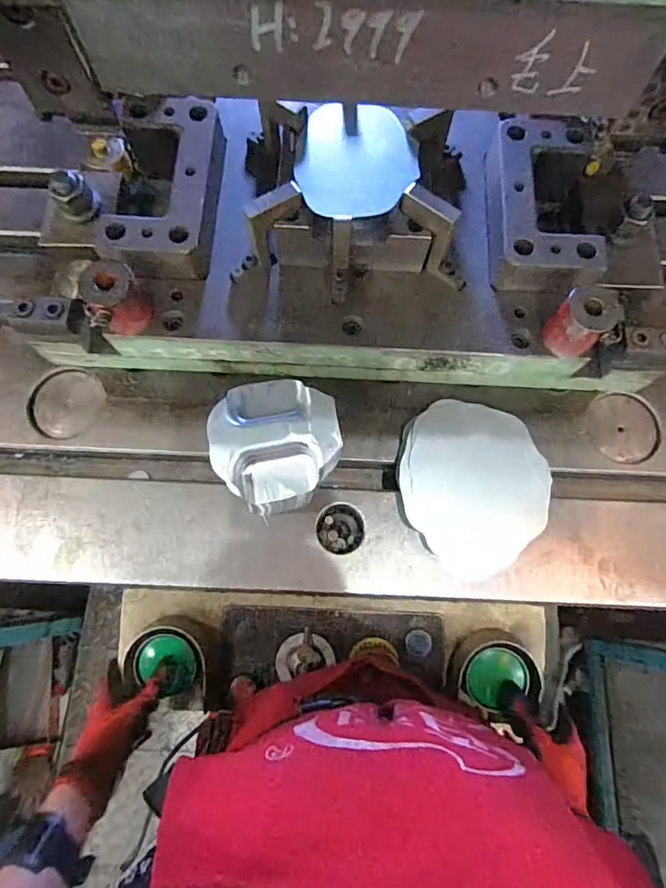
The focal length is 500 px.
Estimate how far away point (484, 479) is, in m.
0.522
